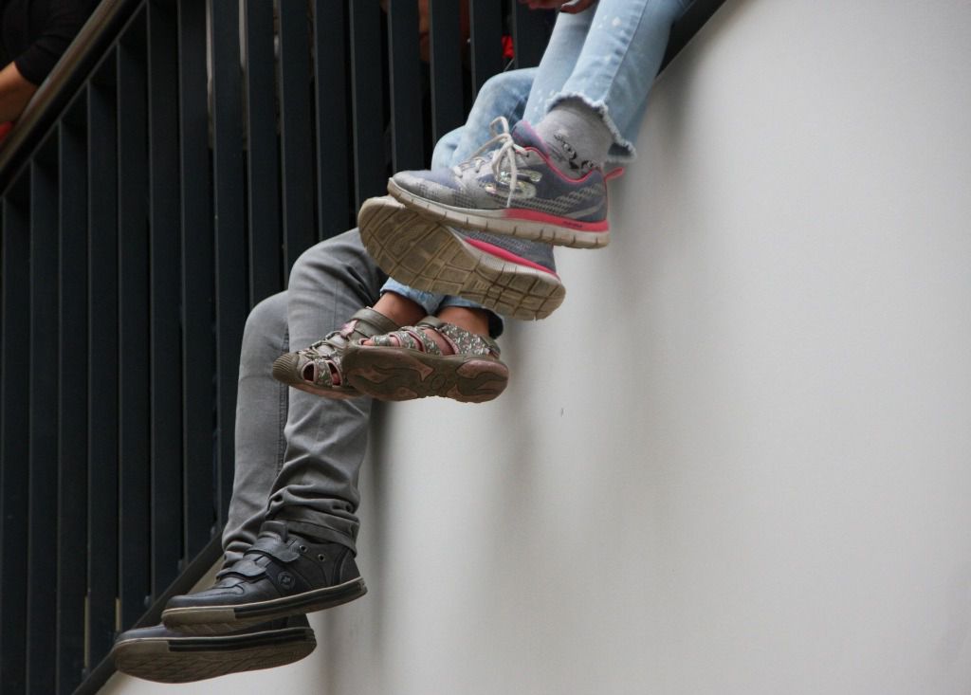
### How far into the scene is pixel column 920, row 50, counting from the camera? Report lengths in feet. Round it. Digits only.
6

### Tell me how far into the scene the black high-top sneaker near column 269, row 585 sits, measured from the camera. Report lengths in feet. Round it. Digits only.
7

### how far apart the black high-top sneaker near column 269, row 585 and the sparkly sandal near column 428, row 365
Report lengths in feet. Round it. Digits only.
1

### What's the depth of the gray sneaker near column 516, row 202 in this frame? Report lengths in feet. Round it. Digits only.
6

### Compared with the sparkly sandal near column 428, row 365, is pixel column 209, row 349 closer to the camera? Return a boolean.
false

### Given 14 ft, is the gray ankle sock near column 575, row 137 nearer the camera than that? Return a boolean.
true

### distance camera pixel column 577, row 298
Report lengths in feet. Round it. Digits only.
7

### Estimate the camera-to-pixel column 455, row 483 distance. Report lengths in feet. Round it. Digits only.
7

